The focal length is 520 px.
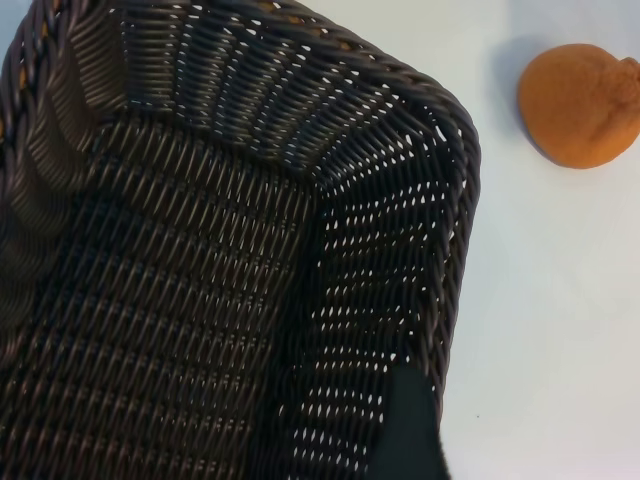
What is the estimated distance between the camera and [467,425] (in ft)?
1.271

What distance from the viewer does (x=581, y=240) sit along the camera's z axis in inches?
18.44

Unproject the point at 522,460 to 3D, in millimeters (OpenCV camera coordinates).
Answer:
(151, 180, 402)

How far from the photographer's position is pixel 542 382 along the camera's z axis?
425 millimetres

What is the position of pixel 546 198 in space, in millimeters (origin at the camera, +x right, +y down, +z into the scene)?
(194, -25, 459)

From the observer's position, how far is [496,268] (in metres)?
0.425

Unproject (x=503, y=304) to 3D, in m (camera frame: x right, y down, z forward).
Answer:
(0.144, 0.063, 0.422)

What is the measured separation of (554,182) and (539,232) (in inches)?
2.01

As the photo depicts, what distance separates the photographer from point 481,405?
39.6cm

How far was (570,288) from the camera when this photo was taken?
45.4cm

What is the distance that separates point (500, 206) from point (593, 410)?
7.49 inches

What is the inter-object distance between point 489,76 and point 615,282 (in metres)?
0.221

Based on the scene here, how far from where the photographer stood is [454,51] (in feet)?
1.435

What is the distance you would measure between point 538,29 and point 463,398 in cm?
33.9

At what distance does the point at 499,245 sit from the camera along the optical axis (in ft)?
1.411

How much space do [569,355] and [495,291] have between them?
0.092 m

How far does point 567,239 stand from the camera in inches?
18.18

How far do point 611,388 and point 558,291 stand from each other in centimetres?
9.7
